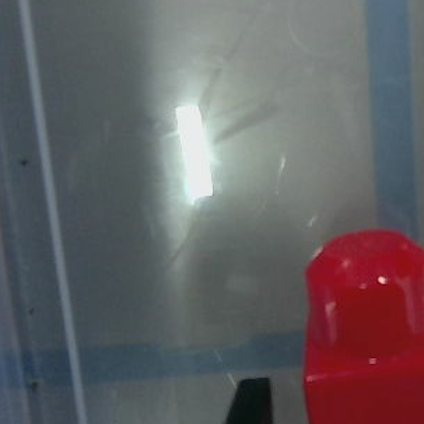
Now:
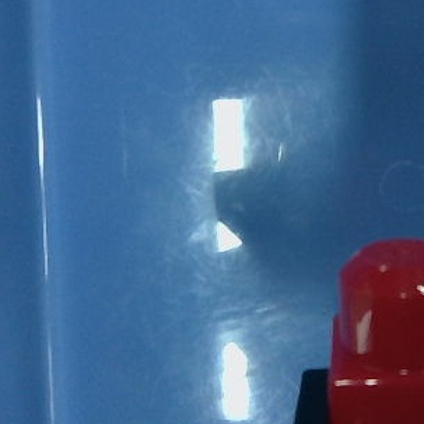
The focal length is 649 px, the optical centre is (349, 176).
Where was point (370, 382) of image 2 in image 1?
moved
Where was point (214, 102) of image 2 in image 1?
out of view
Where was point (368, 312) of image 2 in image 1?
moved
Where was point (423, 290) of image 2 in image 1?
moved
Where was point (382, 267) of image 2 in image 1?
moved
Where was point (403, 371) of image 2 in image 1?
moved
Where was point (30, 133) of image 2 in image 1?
out of view
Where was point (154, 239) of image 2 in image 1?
out of view
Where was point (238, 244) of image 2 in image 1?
out of view
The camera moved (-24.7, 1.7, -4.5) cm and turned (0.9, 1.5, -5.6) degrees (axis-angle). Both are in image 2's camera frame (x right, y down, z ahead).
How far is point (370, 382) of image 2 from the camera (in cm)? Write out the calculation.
Same point in image 1: it moved, so can't triangulate
Depth by eye ~ 12.5 cm
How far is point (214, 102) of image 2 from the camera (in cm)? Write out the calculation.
Same point in image 1: out of view, so can't triangulate
Depth by eye ~ 18.5 cm
